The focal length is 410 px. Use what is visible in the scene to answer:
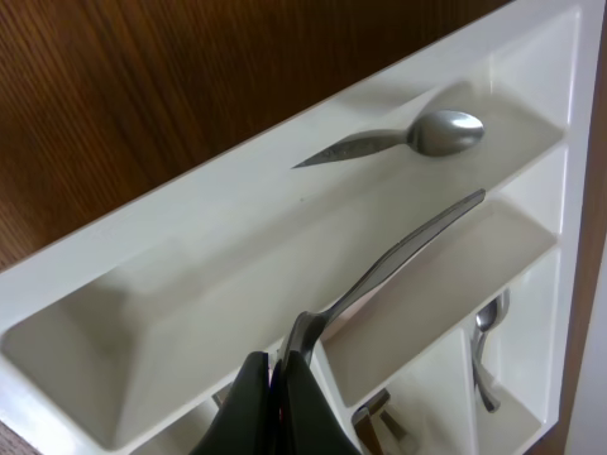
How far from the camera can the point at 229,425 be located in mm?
61

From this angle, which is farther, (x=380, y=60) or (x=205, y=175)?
(x=380, y=60)

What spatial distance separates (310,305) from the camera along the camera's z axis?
0.640 feet

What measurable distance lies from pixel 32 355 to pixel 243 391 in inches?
4.13

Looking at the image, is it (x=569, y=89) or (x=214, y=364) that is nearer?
(x=214, y=364)

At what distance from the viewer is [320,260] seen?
21.2 cm

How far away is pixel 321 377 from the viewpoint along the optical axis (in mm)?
214

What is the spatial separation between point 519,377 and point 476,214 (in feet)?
0.69

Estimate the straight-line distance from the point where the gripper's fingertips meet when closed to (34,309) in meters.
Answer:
0.08

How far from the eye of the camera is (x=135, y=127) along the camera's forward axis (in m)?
0.17

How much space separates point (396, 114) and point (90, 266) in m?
0.18

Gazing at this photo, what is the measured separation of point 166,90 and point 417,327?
0.661 ft

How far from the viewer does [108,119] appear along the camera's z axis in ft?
0.52

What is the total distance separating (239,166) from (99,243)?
0.05 metres

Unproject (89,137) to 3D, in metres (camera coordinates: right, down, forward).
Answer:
(-0.086, -0.036, 0.158)

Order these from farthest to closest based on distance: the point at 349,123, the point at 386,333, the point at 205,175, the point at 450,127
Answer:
the point at 386,333 → the point at 450,127 → the point at 349,123 → the point at 205,175

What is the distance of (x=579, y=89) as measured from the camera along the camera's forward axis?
0.794 ft

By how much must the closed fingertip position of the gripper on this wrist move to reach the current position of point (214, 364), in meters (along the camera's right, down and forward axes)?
(-0.033, 0.027, 0.086)

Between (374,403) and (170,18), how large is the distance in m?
0.28

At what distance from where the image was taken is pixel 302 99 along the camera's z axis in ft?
0.67

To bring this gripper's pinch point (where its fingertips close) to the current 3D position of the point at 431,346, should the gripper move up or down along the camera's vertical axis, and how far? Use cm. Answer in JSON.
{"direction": "down", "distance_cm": 4.0}

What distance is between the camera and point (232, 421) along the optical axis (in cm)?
6.2

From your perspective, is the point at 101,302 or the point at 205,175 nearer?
the point at 205,175

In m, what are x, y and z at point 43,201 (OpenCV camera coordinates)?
(-0.104, -0.010, 0.157)

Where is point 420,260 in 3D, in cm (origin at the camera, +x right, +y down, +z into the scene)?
(8.1, 2.3, 29.1)

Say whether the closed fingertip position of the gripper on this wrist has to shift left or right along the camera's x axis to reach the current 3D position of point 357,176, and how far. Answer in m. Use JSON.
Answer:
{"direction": "right", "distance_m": 0.037}

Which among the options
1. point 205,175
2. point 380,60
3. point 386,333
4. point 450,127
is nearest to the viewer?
point 205,175
